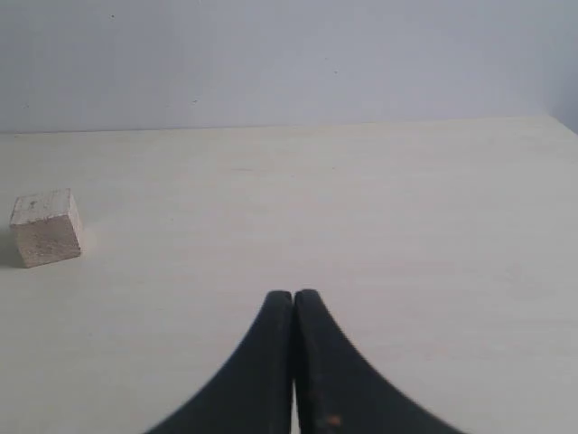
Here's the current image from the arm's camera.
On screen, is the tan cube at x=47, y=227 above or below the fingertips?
The tan cube at x=47, y=227 appears above the fingertips in the photo.
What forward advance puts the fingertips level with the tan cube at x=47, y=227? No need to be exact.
That'd be 11 inches.
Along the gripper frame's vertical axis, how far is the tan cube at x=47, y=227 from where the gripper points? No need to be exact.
Go 4 inches down.
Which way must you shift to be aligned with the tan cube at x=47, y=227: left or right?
Going by the photo, left.
